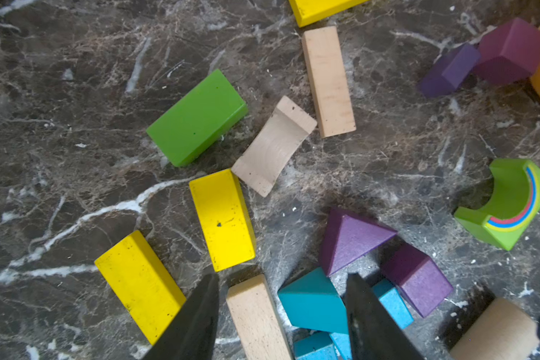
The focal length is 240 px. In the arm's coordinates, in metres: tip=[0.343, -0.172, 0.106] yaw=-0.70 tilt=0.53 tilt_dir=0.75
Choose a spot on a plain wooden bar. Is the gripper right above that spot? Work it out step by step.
Plain wooden bar: at (256, 320)
Where the gripper would land: (273, 225)
Error right in the image ≈ -0.012 m
Error up in the image ≈ -0.060 m
Image right, in the arm's axes = (cos(yaw), sin(yaw)) = (cos(-0.70), sin(-0.70)) = (0.765, -0.644)
Image up, in the arm's axes = (-sin(yaw), cos(yaw)) = (0.644, 0.765)
Move = error right * image right + error up * image up = -0.012 * (0.765, -0.644) + (-0.060) * (0.644, 0.765) = (-0.048, -0.038) m
New position = tip + move = (0.343, -0.172) + (-0.048, -0.038) = (0.295, -0.210) m
Distance to move = sqrt((-0.048)^2 + (-0.038)^2) = 0.061 m
Lined up (within 0.02 m)? 0.061 >= 0.02, so no
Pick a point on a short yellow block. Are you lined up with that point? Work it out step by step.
Short yellow block: at (223, 221)
Where the gripper would land: (273, 225)
Error right in the image ≈ -0.033 m
Error up in the image ≈ 0.010 m
Image right, in the arm's axes = (cos(yaw), sin(yaw)) = (cos(-0.70), sin(-0.70)) = (0.765, -0.644)
Image up, in the arm's axes = (-sin(yaw), cos(yaw)) = (0.644, 0.765)
Move = error right * image right + error up * image up = -0.033 * (0.765, -0.644) + 0.010 * (0.644, 0.765) = (-0.019, 0.029) m
New position = tip + move = (0.343, -0.172) + (-0.019, 0.029) = (0.324, -0.143) m
Distance to move = sqrt((-0.019)^2 + 0.029^2) = 0.035 m
Lined up (within 0.02 m)? 0.035 >= 0.02, so no
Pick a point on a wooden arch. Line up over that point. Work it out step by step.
Wooden arch: at (274, 147)
Where the gripper would land: (273, 225)
Error right in the image ≈ 0.000 m
Error up in the image ≈ 0.056 m
Image right, in the arm's axes = (cos(yaw), sin(yaw)) = (cos(-0.70), sin(-0.70)) = (0.765, -0.644)
Image up, in the arm's axes = (-sin(yaw), cos(yaw)) = (0.644, 0.765)
Move = error right * image right + error up * image up = 0.000 * (0.765, -0.644) + 0.056 * (0.644, 0.765) = (0.036, 0.043) m
New position = tip + move = (0.343, -0.172) + (0.036, 0.043) = (0.379, -0.129) m
Distance to move = sqrt(0.036^2 + 0.043^2) = 0.056 m
Lined up already (within 0.02 m)? 0.056 >= 0.02, so no
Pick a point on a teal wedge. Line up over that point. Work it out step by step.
Teal wedge: at (312, 303)
Where the gripper would land: (273, 225)
Error right in the image ≈ 0.025 m
Error up in the image ≈ -0.043 m
Image right, in the arm's axes = (cos(yaw), sin(yaw)) = (cos(-0.70), sin(-0.70)) = (0.765, -0.644)
Image up, in the arm's axes = (-sin(yaw), cos(yaw)) = (0.644, 0.765)
Move = error right * image right + error up * image up = 0.025 * (0.765, -0.644) + (-0.043) * (0.644, 0.765) = (-0.009, -0.049) m
New position = tip + move = (0.343, -0.172) + (-0.009, -0.049) = (0.334, -0.221) m
Distance to move = sqrt((-0.009)^2 + (-0.049)^2) = 0.050 m
Lined up already (within 0.02 m)? 0.050 >= 0.02, so no
